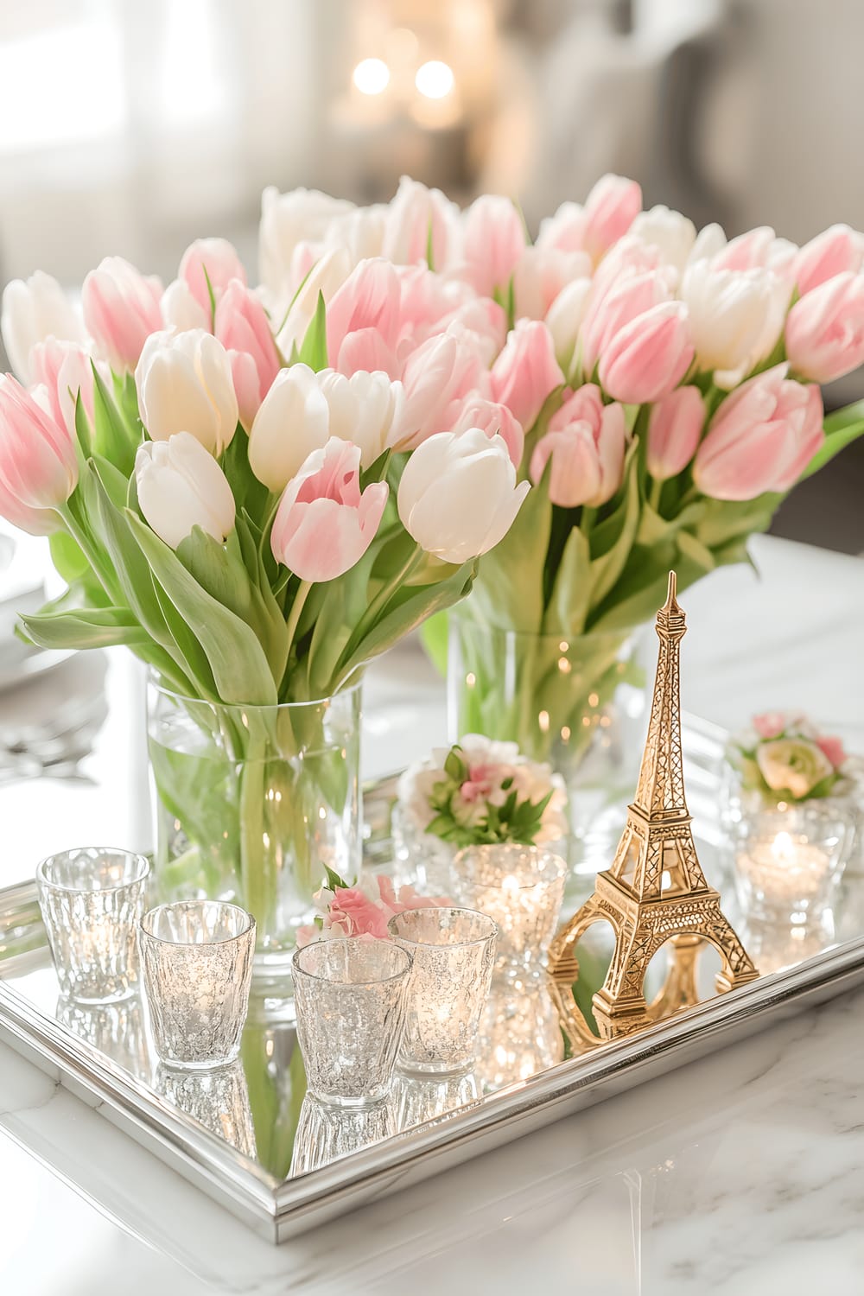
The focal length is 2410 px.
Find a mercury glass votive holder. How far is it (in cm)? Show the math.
Position in the image: (197, 980)
Endpoints: (196, 1068), (197, 899)
Span in the image = √((197 - 196)² + (1068 - 899)²) = 169 px
Real span ≈ 6.5 cm
Distance = focal length · real span / span in the image = 2410 · 6.5 / 169 = 92.7 cm
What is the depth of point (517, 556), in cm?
108.8
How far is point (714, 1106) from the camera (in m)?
0.941
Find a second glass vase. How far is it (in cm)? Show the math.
Position in the image: (558, 714)
Endpoints: (462, 608), (628, 800)
Span in the image = √((628 - 462)² + (800 - 608)²) = 254 px
Real span ≈ 11.9 cm
Distance = focal length · real span / span in the image = 2410 · 11.9 / 254 = 112.9 cm
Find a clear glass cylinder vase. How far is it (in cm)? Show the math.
Position in the image: (254, 806)
Endpoints: (236, 708), (285, 972)
Span in the image = √((285 - 236)² + (972 - 708)²) = 269 px
Real span ≈ 11.3 cm
Distance = focal length · real span / span in the image = 2410 · 11.3 / 269 = 101.2 cm
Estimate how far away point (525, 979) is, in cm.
102.3
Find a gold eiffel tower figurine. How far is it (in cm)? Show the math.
Position in the image: (654, 875)
Endpoints: (638, 1026), (674, 575)
Span in the image = √((674 - 638)² + (1026 - 575)²) = 452 px
Real span ≈ 18.6 cm
Distance = focal length · real span / span in the image = 2410 · 18.6 / 452 = 99.2 cm
